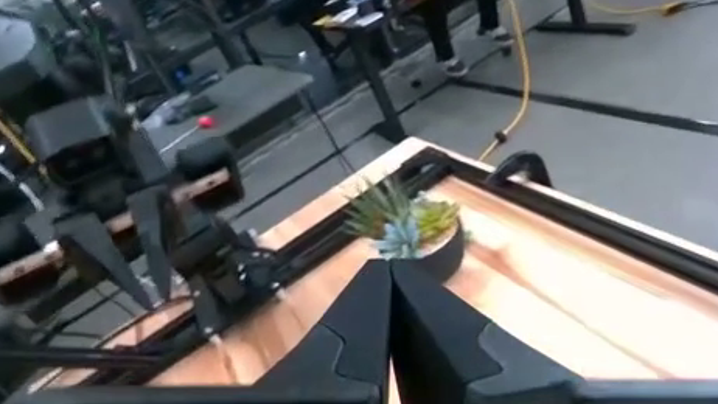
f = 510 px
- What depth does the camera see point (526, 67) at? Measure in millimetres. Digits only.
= 3101
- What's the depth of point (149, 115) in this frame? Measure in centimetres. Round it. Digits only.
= 131
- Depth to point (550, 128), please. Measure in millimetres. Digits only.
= 2426
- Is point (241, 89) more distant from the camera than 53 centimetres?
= yep
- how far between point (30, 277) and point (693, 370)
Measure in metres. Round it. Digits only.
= 0.49
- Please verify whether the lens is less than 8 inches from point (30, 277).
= nope
